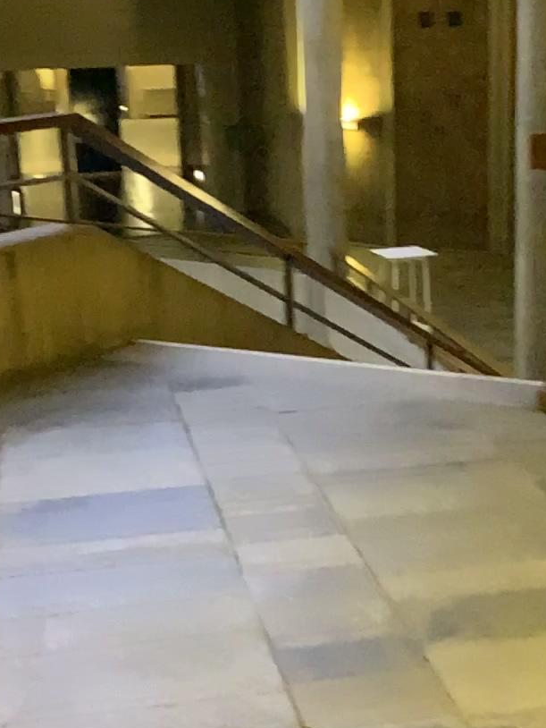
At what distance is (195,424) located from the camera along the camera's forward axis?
472 cm

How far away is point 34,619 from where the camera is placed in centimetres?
325

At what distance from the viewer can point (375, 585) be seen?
3.37 meters

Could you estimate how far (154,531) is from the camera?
12.4ft
